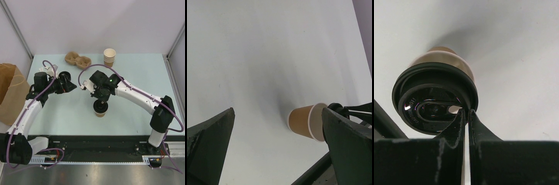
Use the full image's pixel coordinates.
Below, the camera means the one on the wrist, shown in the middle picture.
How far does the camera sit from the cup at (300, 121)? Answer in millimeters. The cup at (300, 121) sits about 337 mm away.
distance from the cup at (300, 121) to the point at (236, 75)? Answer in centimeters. Around 17.5 cm.
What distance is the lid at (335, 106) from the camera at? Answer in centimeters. Looks like 30.7 cm.
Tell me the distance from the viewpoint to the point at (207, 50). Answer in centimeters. Its depth is about 29.3 cm.
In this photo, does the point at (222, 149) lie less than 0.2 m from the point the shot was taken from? yes
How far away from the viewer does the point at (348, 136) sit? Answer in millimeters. Roughly 93 mm.
